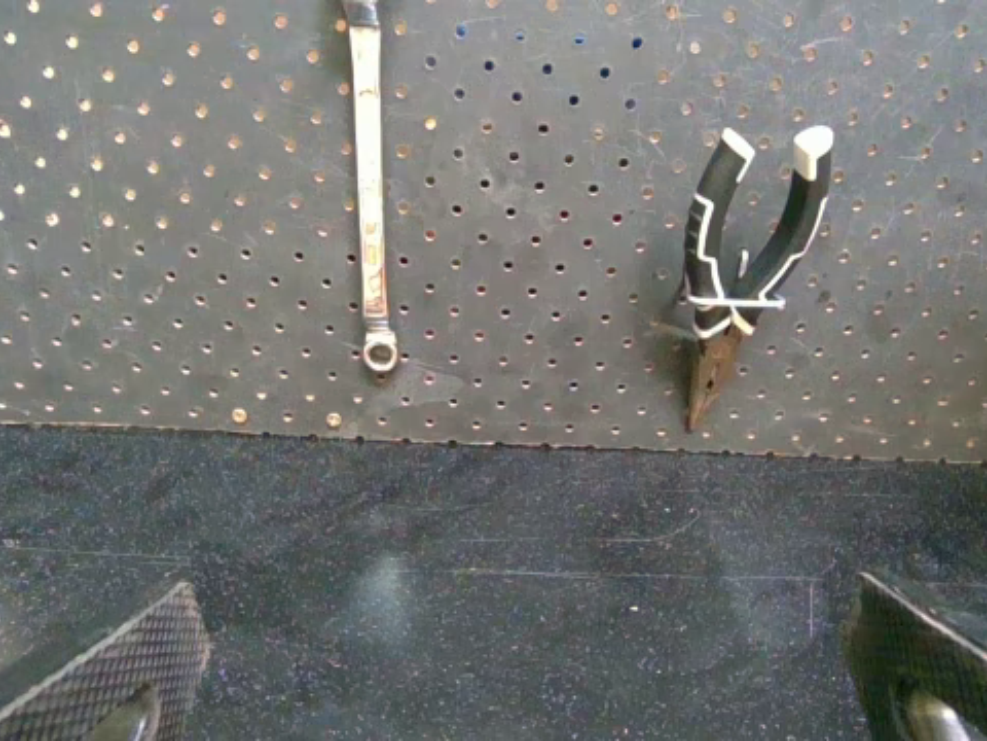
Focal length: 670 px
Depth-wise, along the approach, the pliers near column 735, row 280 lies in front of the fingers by 24 centimeters.
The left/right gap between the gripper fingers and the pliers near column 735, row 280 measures 9 centimeters right.
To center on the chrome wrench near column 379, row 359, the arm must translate left.
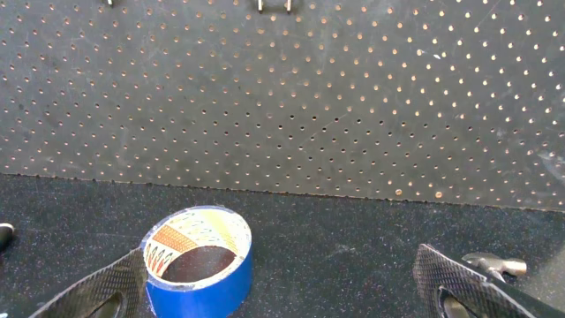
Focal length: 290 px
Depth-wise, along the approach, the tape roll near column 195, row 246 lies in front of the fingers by 13 centimeters.
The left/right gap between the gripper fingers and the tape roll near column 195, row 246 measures 9 centimeters left.
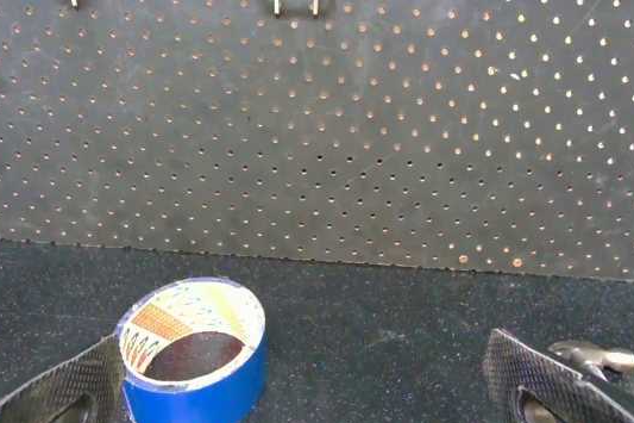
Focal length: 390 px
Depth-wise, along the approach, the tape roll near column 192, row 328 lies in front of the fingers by 14 centimeters.
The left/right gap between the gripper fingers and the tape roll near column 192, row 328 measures 8 centimeters left.
